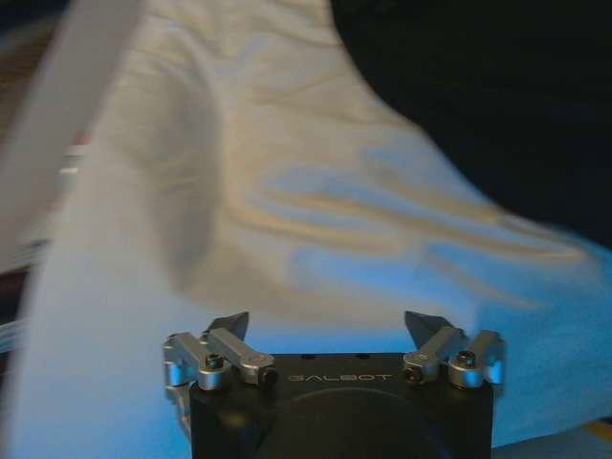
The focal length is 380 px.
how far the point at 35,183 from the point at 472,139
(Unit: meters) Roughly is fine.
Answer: 0.77
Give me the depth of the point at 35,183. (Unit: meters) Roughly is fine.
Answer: 0.71
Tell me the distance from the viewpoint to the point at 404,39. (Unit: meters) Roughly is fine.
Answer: 0.36
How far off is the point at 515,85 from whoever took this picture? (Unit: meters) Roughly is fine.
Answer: 0.31
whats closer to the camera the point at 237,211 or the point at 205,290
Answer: point at 205,290
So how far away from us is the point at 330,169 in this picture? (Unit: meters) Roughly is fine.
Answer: 0.31
